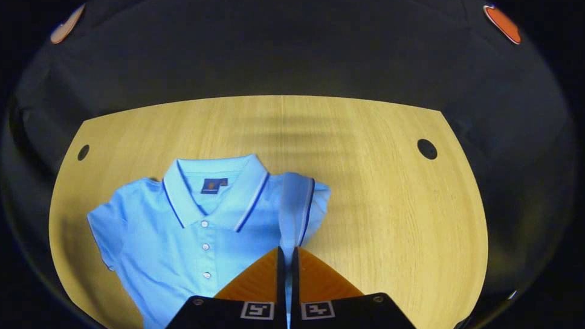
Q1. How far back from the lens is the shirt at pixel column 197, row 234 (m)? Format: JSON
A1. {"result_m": 0.225}

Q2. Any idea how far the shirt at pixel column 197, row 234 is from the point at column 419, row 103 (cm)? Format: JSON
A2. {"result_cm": 56.5}

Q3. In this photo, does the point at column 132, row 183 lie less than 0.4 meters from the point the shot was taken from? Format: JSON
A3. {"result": true}

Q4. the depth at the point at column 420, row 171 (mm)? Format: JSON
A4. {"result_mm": 313}

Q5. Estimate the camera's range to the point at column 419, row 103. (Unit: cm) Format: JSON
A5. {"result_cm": 39.7}

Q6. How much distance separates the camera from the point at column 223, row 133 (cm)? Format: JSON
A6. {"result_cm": 33.4}

